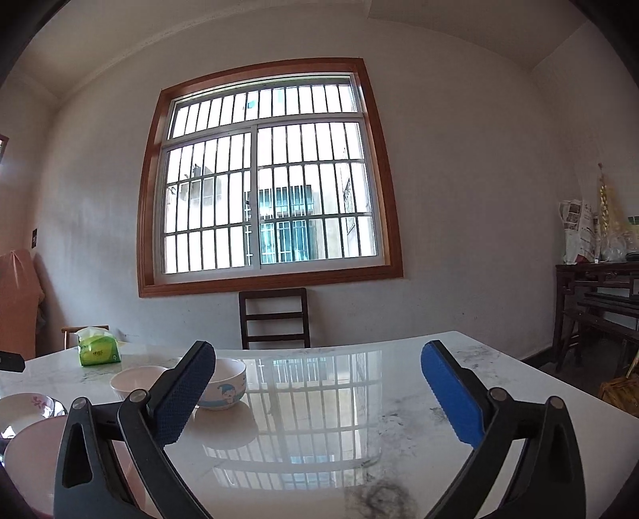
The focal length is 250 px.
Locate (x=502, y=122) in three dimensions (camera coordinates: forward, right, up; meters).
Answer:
(1.258, 1.455, 1.174)

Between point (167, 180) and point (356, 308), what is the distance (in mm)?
1522

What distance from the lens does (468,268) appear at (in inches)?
48.47

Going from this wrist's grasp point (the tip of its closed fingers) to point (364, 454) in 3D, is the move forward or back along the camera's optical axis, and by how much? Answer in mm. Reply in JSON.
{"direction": "forward", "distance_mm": 80}

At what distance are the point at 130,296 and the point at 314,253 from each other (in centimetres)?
119.9

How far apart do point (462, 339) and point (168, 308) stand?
1.391m

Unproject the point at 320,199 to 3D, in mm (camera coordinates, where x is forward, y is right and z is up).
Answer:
(1433, 11, 433)

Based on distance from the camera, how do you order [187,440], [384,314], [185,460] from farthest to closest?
[384,314]
[187,440]
[185,460]

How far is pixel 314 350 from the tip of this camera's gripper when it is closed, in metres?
0.519

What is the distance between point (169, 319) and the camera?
1197 millimetres

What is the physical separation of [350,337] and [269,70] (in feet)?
6.019

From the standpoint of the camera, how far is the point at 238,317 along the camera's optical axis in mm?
1203

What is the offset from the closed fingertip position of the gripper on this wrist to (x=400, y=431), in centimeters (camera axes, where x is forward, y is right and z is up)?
(11.1, 9.9, -15.9)

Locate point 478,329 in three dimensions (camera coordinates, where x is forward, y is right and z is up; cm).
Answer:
(122.5, 96.4, -35.0)

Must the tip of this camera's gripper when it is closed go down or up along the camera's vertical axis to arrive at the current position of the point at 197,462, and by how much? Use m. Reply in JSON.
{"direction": "down", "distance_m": 0.178}

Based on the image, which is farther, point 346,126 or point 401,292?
point 346,126

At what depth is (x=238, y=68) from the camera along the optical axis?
125.2 cm

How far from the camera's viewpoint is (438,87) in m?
1.255

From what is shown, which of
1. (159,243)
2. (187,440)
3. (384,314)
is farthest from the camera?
(159,243)

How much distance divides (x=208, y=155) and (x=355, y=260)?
1212 millimetres

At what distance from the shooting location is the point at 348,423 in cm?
27.8

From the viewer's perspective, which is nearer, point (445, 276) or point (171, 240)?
point (445, 276)

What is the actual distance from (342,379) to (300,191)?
1.224m

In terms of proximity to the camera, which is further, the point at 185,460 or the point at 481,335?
the point at 481,335

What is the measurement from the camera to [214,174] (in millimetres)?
1438

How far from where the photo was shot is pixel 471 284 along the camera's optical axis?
123.0cm

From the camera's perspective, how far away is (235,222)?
4.694ft
